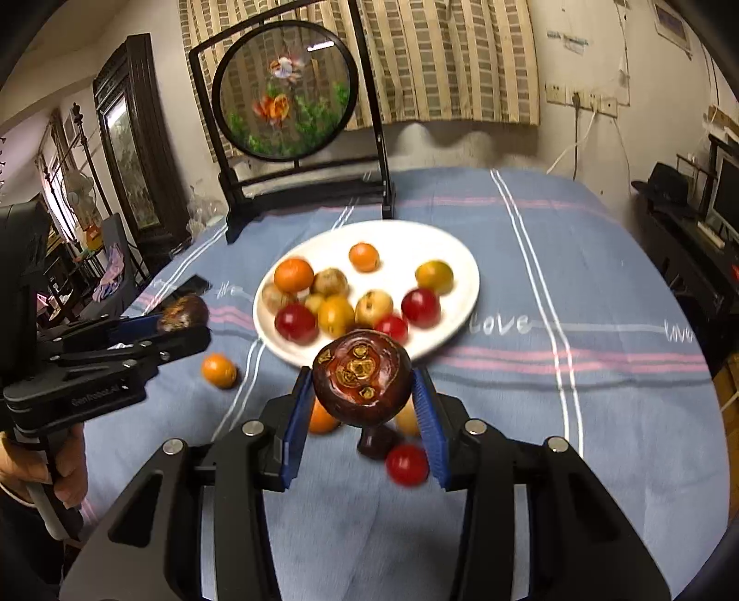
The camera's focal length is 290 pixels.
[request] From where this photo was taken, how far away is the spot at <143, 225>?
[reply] 137 centimeters
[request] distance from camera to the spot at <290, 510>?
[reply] 17 centimeters
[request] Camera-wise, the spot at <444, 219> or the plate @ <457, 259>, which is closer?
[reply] the plate @ <457, 259>
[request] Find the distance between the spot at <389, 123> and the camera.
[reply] 88 centimeters
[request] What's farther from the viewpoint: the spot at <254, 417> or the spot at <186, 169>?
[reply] the spot at <186, 169>
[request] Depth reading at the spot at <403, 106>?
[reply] 87 centimeters
